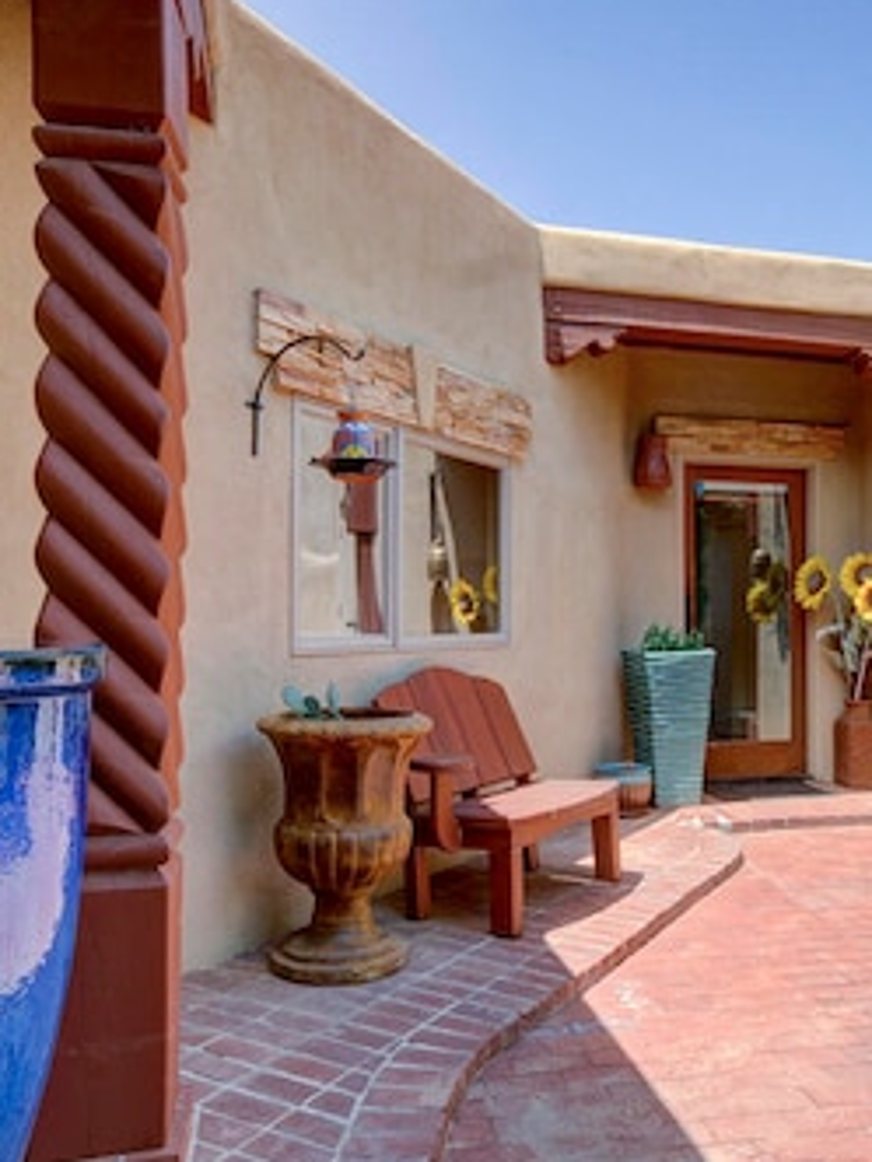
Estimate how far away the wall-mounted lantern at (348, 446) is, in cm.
337.9
